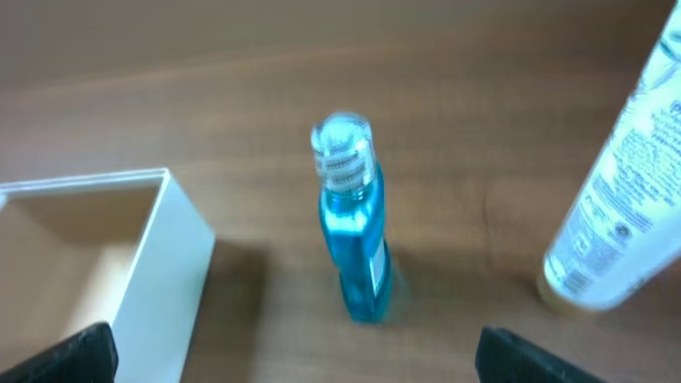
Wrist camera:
### Is the arm lined up on the blue bottle at pixel (349,171), give or take 4 cm? Answer in JSON.
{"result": true}

### Sideways distance, fingertips to the white tube at pixel (617,239) (centimetres)? Answer in JSON. Count right as positive.
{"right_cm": 16.9}

### Work out how far left or right the box at pixel (81,250) is from the claw. Give it in centimetres. Answer in JSON. Count right as positive.
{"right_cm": -25.1}

### How far is the blue bottle at pixel (349,171) beyond where the jaws currently end, along the gripper axis (centimetres)? Answer in JSON.
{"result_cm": 11.1}

